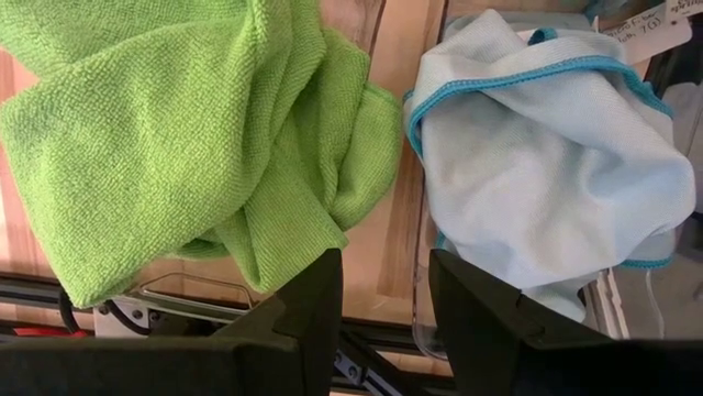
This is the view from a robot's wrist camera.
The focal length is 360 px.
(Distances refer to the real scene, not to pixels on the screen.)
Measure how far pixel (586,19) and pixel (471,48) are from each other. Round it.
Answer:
The distance is about 6in.
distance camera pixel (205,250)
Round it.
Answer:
The depth is 9in.
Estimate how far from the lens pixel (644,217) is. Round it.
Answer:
The depth is 7in.
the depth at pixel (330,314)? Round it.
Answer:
It's roughly 3in from the lens.
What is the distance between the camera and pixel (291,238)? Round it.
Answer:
Close to 8in.
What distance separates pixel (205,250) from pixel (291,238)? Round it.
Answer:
Around 3in.
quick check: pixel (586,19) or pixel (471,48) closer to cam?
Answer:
Pixel (471,48) sits closer.
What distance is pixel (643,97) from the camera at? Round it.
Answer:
Pixel (643,97) sits about 7in away.
